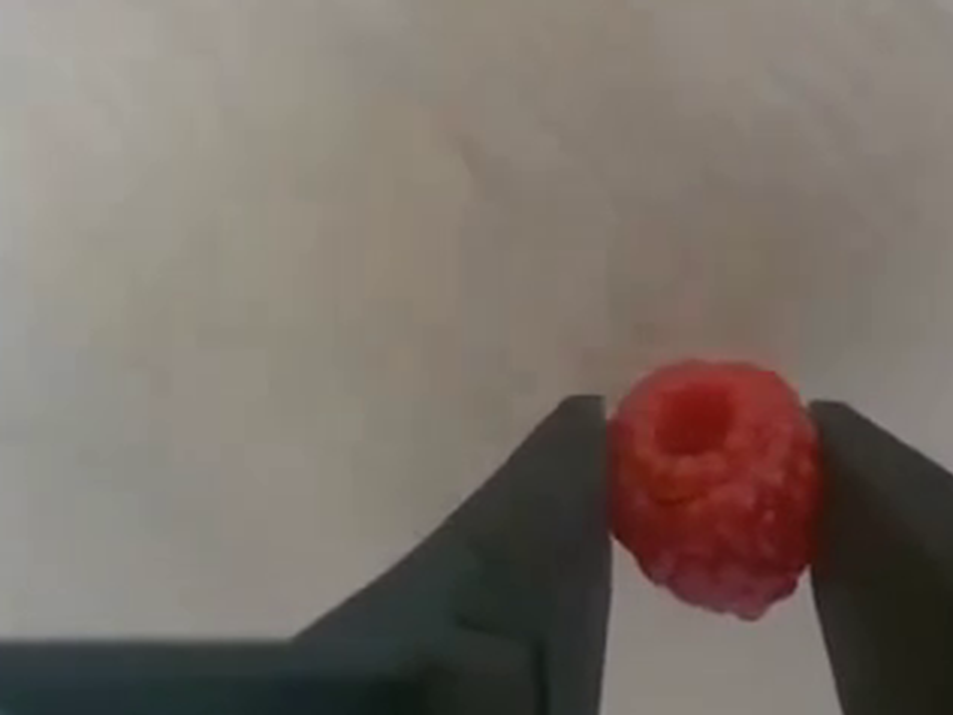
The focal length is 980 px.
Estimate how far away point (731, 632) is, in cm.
13.2
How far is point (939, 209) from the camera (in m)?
0.119
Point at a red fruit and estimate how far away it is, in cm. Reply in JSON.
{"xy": [716, 466], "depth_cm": 9.0}
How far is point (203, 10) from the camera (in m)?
0.105
